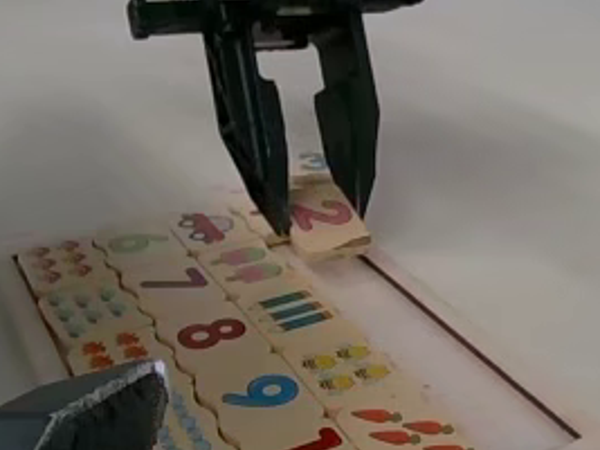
Tell me how far into the scene the spot at pixel [547, 304] sits, measured from the camera. In inches, please.
=> 11.9 in.
the spot at pixel [95, 448] vs the spot at pixel [23, 282], which is further away
=> The spot at pixel [23, 282].
Range to the spot at pixel [288, 237]? In inches, please.
=> 13.1 in.
Please compute the straight-line distance between the spot at pixel [23, 282] and the spot at pixel [349, 174]. In inches, please.
=> 4.8 in.
Camera distance of the spot at pixel [16, 316]? In inches, please.
=> 11.9 in.
